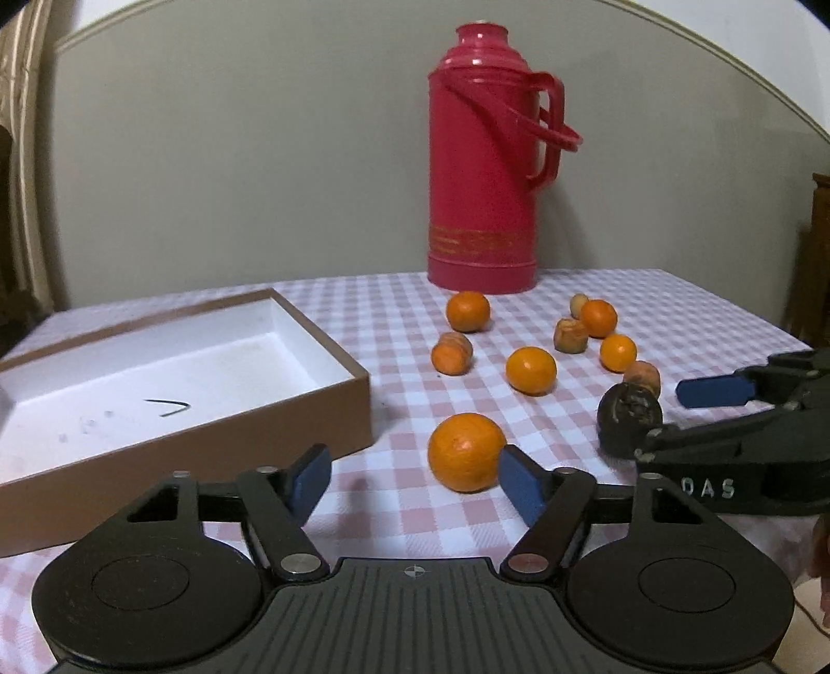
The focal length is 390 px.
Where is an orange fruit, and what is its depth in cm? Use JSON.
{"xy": [465, 445], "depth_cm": 17.1}
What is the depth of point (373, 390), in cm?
27.1
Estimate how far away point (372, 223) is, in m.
0.561
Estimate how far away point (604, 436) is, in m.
0.201
